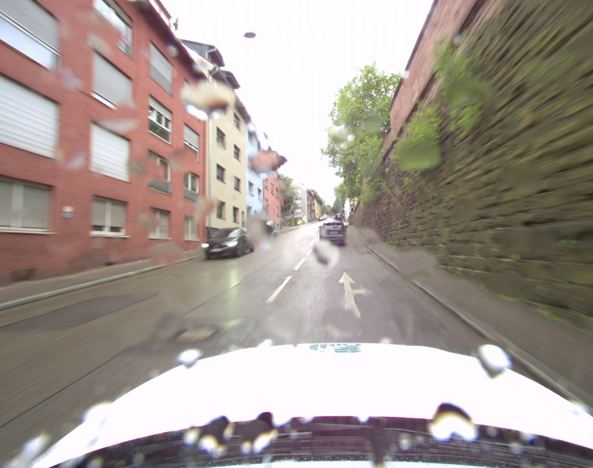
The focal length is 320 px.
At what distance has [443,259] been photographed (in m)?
8.95

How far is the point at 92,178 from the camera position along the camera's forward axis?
12518 mm

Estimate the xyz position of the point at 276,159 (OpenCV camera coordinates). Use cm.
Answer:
(-255, -1063, 4614)

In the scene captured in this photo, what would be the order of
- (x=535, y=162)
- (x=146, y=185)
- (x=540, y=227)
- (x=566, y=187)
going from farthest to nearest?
(x=146, y=185) → (x=535, y=162) → (x=540, y=227) → (x=566, y=187)

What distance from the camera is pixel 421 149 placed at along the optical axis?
37.5 ft

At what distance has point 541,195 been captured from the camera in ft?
16.0

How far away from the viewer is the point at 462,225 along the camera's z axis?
7915mm

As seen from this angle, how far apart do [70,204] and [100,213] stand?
164 cm

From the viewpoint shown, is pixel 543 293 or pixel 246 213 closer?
pixel 543 293

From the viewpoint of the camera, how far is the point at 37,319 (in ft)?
20.9

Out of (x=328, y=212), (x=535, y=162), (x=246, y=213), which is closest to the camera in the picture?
(x=535, y=162)

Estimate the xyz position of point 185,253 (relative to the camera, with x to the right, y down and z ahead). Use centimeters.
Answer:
(-586, 102, 1801)

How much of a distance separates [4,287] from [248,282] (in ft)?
21.2

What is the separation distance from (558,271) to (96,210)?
1427 centimetres

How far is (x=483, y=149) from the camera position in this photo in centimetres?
724

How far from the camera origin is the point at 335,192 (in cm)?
6437

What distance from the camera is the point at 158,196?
55.0 feet

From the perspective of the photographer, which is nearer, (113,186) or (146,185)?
(113,186)

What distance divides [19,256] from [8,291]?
1438 mm

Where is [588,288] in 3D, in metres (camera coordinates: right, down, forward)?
(3.73, 0.69, 3.69)

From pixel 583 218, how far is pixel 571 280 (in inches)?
33.6

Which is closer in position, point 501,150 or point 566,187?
point 566,187

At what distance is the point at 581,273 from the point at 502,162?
3169mm
